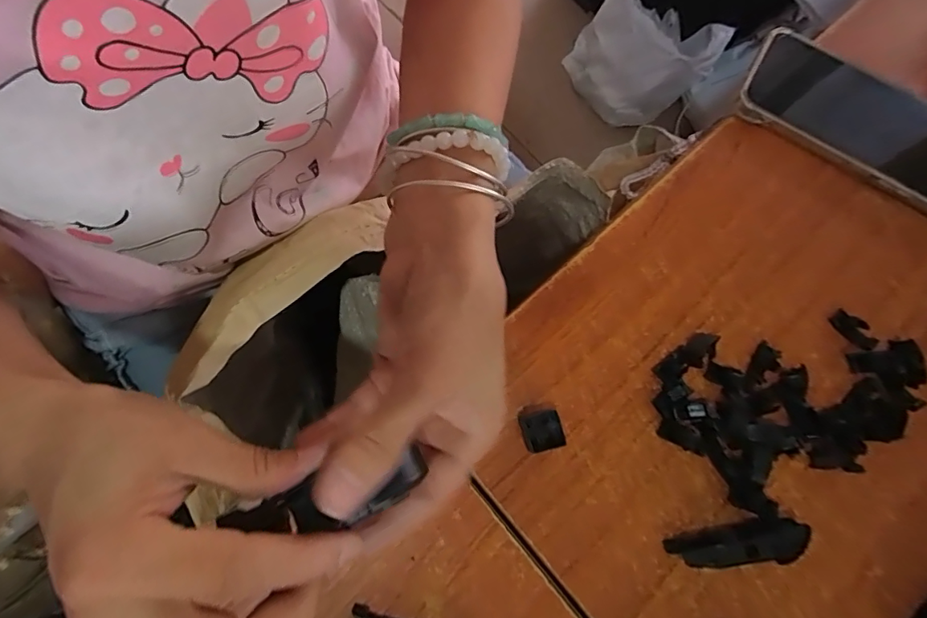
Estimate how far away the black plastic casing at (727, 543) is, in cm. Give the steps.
Endpoints: (663, 546), (811, 537)
Actual size ≈ 7.9 cm
Apparent size = sqrt((811 - 663)^2 + (546 - 537)^2) = 148 px
Focal length ≈ 490 px
Distance from the camera = focal length * actual size / apparent size = 490 * 7.9 / 148 = 26.2 cm
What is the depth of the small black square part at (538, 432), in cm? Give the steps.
Endpoints: (534, 406), (547, 451)
Actual size ≈ 2.6 cm
Apparent size = sqrt((547 - 534)^2 + (451 - 406)^2) = 47 px
Distance from the camera = focal length * actual size / apparent size = 490 * 2.6 / 47 = 27.1 cm
